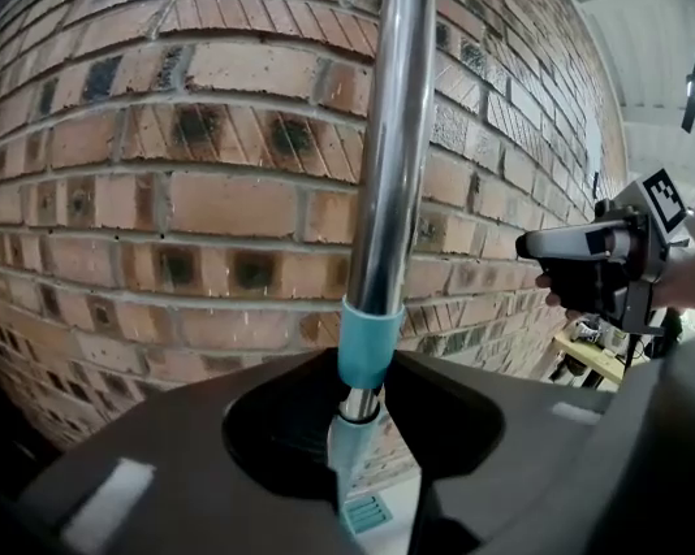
Measured from the camera, the mop handle at [388, 191] is 63 mm away.
The surface at [385, 178] sits 61 mm from the camera.
Looking through the camera, the surface at [271, 332] is about 200 mm away.
Weighing the surface at [212, 333] against the surface at [372, 251] for camera distance, the nearer is the surface at [372, 251].
The distance between the lens and the surface at [215, 241] is 150 mm.
The range offset of the surface at [385, 441] beyond the surface at [293, 235] is 236 mm.
The distance from the surface at [212, 333] to the mop handle at [388, 191] is 214 mm.
